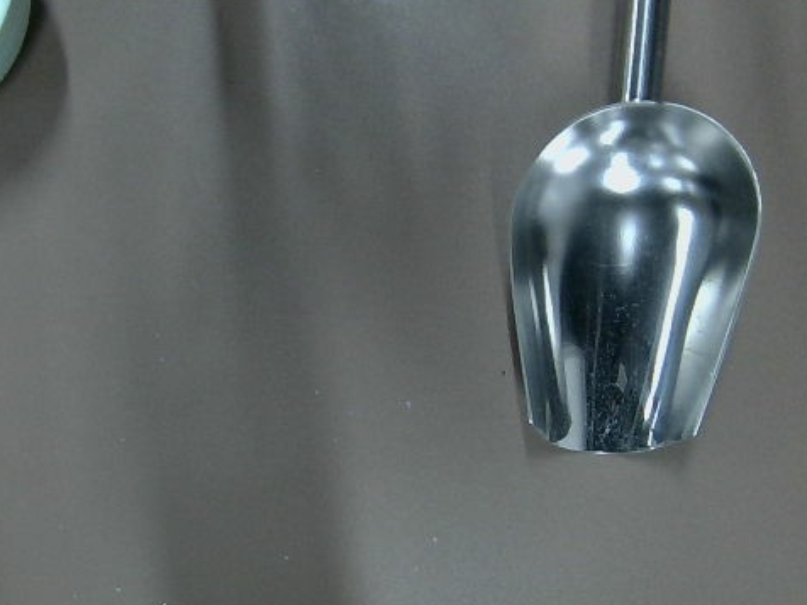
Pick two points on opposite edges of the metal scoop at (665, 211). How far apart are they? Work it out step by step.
Actual size: about 9.3 cm
Opposite edges: (516, 200), (758, 218)
Size in the image = sqrt((758 - 516)^2 + (218 - 200)^2) = 243 px
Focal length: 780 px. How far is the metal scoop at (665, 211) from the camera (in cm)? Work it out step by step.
Distance = focal length * actual size / size in the image = 780 * 9.3 / 243 = 29.9 cm
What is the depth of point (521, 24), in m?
0.36
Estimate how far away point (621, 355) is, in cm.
32.7
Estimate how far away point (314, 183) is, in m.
0.37
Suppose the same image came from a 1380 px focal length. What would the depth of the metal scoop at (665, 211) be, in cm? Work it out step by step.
Distance = focal length * actual size / size in the image = 1380 * 9.3 / 243 = 52.8 cm
